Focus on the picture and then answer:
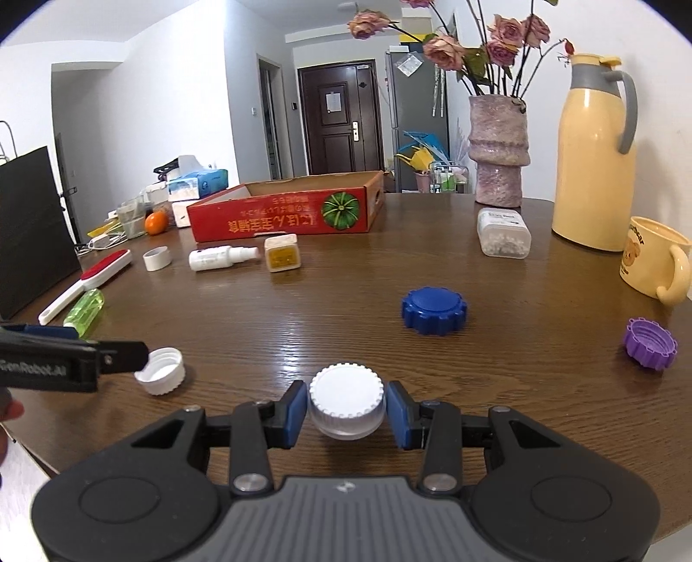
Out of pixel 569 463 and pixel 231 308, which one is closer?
pixel 569 463

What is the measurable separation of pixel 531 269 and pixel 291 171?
4.253 meters

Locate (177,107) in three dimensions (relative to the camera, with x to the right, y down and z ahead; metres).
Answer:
(-1.693, -2.037, 2.397)

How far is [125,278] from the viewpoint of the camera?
0.443m

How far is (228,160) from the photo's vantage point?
2.681 metres

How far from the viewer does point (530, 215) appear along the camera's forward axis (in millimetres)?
551

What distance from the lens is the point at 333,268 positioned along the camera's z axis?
376 millimetres

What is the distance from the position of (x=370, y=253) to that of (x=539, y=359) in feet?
0.839

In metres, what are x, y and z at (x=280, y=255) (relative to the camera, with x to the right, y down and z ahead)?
(-0.080, -0.067, 0.371)

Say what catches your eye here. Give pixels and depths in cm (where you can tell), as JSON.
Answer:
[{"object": "blue cap", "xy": [434, 311], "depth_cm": 24.4}, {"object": "wooden table", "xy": [346, 302], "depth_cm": 30.2}, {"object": "purple cap", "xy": [650, 342]}]

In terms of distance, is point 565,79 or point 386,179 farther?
point 386,179

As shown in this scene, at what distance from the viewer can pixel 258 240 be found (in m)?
0.506

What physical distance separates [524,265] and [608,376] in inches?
7.83

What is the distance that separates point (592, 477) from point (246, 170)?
11.170ft

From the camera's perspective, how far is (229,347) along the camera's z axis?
255 millimetres

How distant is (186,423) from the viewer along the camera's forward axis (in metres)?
0.076

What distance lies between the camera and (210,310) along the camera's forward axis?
31.5cm

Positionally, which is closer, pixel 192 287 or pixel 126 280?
pixel 192 287
